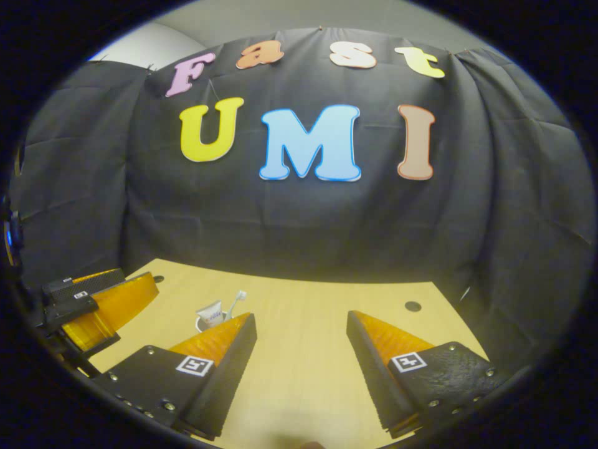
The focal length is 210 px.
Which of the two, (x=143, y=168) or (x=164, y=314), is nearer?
(x=164, y=314)

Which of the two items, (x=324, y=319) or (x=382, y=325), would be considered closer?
(x=382, y=325)

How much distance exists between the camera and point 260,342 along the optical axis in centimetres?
41.5

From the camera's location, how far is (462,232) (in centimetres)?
61.8

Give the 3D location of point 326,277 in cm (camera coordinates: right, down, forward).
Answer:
(10.4, 22.6, 75.0)

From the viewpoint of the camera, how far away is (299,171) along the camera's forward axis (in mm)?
673

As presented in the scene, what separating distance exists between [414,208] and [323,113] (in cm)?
48.0

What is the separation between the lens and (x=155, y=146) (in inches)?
28.69

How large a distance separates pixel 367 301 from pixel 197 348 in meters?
0.64

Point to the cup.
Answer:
[201, 325]

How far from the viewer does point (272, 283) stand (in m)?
0.71

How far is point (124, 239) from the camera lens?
0.76 meters

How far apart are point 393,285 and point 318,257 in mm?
328

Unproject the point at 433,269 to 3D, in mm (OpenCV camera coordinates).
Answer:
(541, 190, 678)

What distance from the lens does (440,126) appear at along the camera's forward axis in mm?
529

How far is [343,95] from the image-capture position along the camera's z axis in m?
0.57

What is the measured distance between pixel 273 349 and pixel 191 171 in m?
0.78

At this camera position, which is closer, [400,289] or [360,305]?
[360,305]
